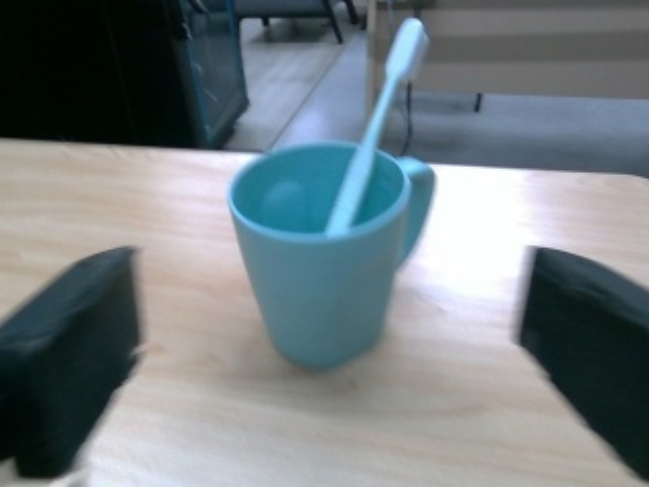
Input: So how far away from us is point [171, 406] in this picture?
Output: 23.2 cm
Input: Need depth of point [163, 23] from the camera.
Output: 129.6 cm
Input: The cup at [319, 264] — depth?
Output: 19.0 cm
Input: For this image, determine the depth of point [453, 41].
Output: 128.8 cm
